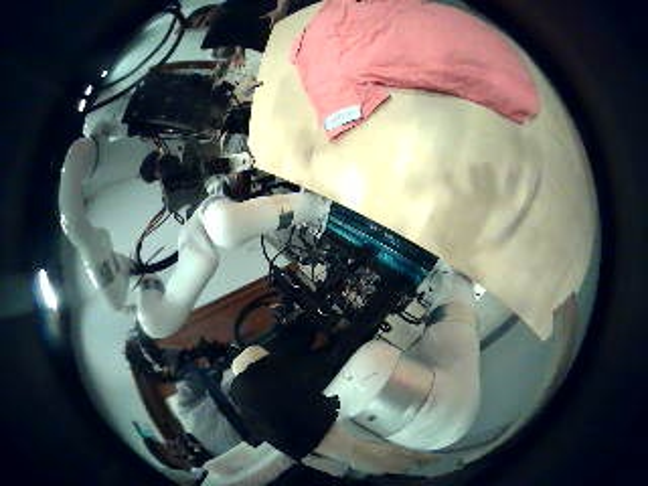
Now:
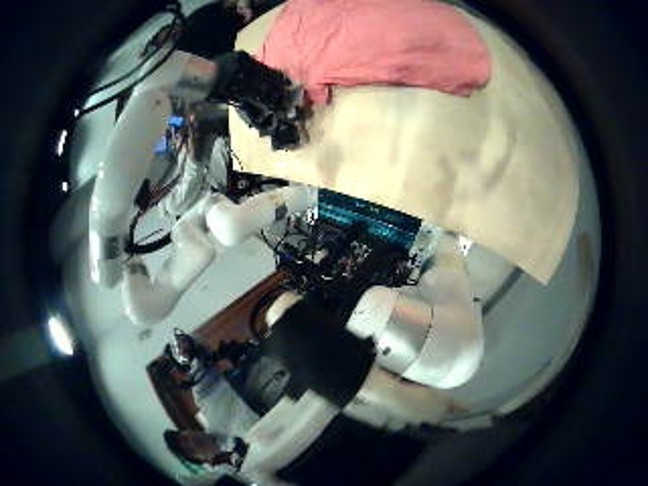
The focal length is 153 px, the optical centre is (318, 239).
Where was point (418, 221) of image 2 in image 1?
[434, 258]
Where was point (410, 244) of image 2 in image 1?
[420, 279]
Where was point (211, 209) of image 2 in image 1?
[210, 206]
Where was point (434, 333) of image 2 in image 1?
[431, 402]
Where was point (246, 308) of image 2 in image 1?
[232, 308]
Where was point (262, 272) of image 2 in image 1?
[258, 271]
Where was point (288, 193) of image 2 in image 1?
[297, 200]
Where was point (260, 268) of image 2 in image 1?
[257, 267]
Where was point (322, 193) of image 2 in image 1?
[335, 207]
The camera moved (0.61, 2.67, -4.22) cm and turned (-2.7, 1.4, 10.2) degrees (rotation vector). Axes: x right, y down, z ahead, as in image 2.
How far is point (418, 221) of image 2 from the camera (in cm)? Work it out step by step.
Same point in image 1: (434, 258)
Lens distortion: too large to triangulate
Estimated depth ~ 34.5 cm
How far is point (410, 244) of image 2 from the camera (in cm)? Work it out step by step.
Same point in image 1: (420, 279)
Lens distortion: too large to triangulate
Estimated depth ~ 38.1 cm
